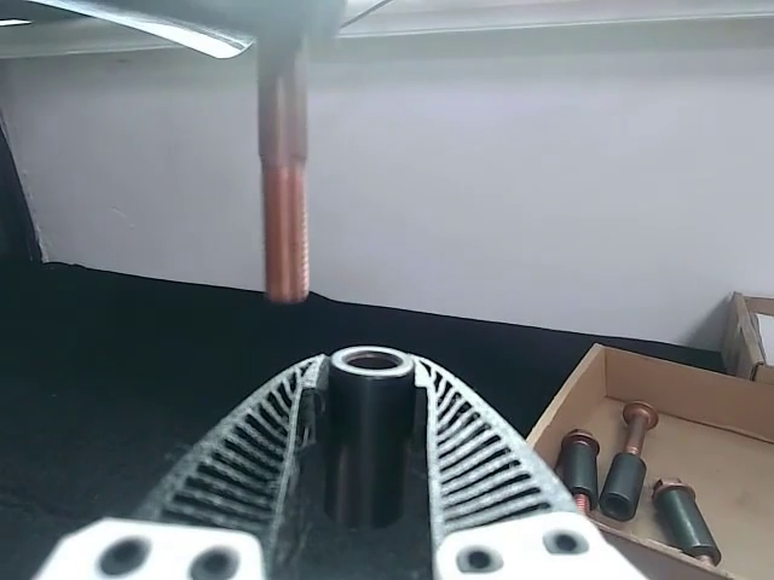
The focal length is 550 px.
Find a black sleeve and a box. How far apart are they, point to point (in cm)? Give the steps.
Black sleeve: pixel (368, 434), depth: about 12.0 cm
Box: pixel (714, 400), depth: about 34.8 cm
Difference in the image plane: about 21.7 cm
Depth difference = 34.8 - 12.0 = 22.8 cm
Straight-line distance = sqrt(difference in the image plane^2 + depth difference^2) = sqrt(21.7^2 + 22.8^2) = 31.5 cm
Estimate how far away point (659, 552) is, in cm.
24.3
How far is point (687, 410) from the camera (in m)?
0.359
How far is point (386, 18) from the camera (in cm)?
47.8
